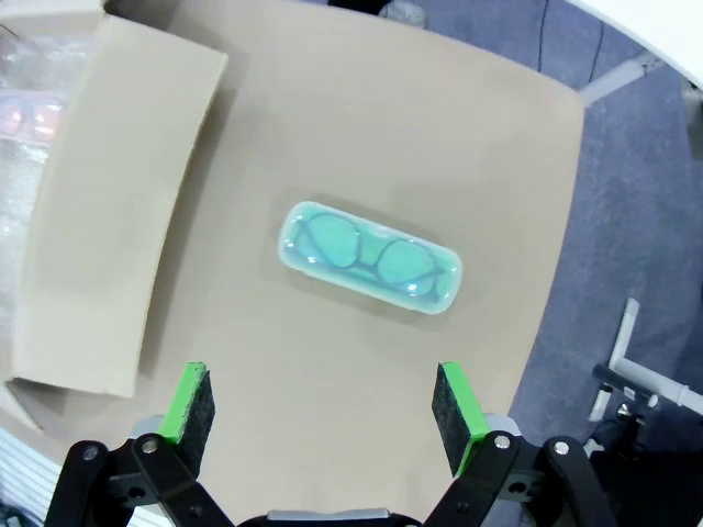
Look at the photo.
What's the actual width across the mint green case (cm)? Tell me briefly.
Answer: It's about 6.0 cm across.
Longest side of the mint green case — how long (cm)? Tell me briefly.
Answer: That's around 16.2 cm.
